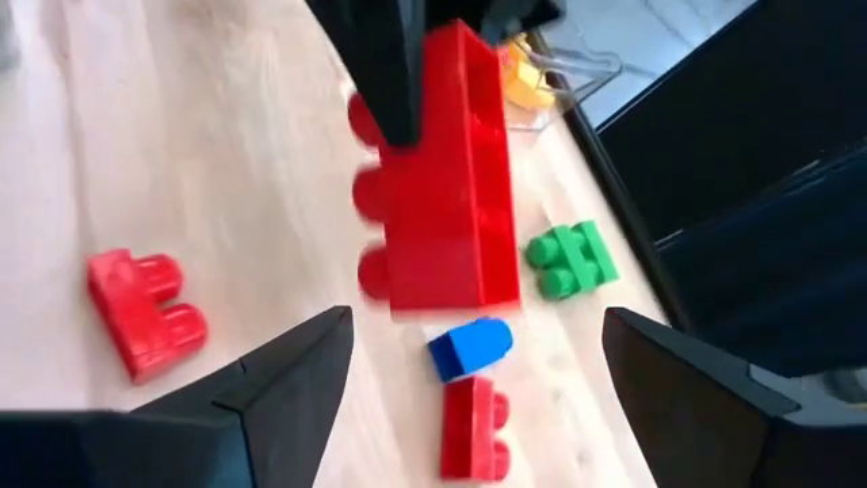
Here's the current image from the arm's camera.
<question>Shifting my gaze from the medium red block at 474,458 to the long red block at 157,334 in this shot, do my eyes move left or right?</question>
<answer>Left.</answer>
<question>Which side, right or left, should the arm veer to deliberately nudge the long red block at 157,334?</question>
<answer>Left.</answer>
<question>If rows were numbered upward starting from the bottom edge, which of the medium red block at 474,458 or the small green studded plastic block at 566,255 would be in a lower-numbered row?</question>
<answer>The medium red block.</answer>
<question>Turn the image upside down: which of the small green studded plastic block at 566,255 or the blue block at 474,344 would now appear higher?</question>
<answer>The blue block.</answer>
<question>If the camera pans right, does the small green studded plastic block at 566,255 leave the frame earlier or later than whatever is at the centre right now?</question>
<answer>Later.</answer>
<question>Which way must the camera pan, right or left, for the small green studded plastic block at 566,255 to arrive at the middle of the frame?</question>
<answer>Right.</answer>
